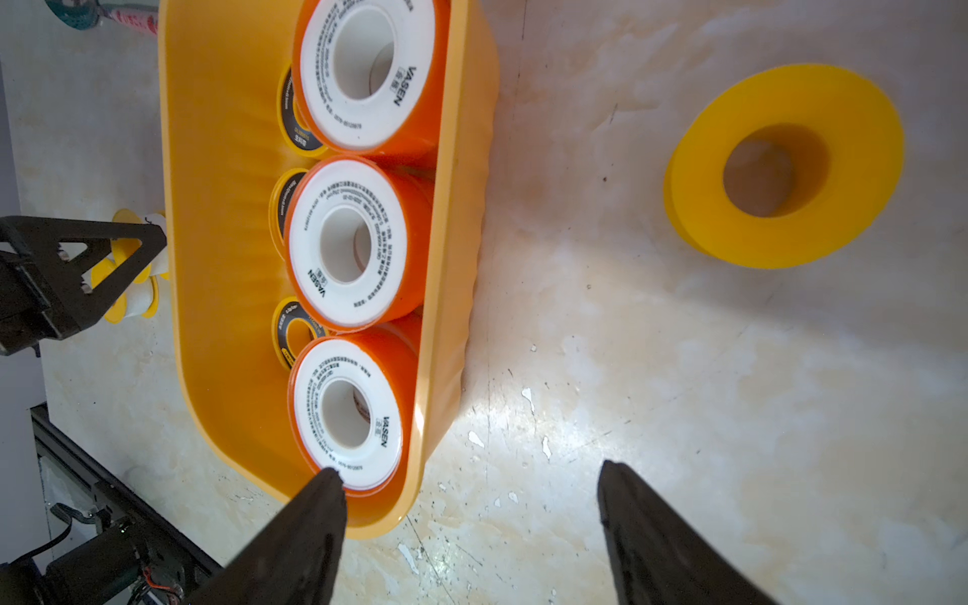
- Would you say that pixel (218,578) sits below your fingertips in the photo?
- Yes
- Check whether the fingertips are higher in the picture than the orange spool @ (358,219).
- No
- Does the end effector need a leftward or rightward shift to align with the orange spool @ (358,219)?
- Left
